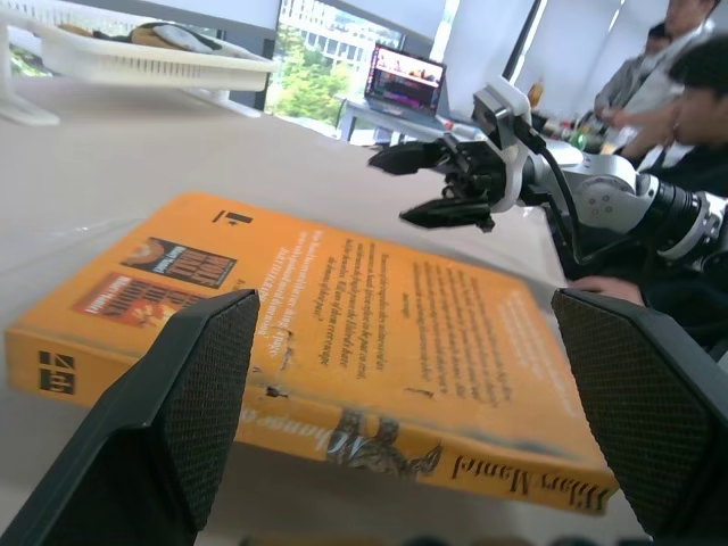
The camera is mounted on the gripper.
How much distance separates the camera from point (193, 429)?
Close to 6.8 centimeters.
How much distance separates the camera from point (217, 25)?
Close to 102.6 centimeters.
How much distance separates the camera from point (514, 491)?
Close to 16.1 centimeters.
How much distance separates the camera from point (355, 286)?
Close to 23.2 centimeters.
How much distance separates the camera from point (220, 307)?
Close to 8.3 centimeters.
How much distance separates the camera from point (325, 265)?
Close to 24.3 centimeters.
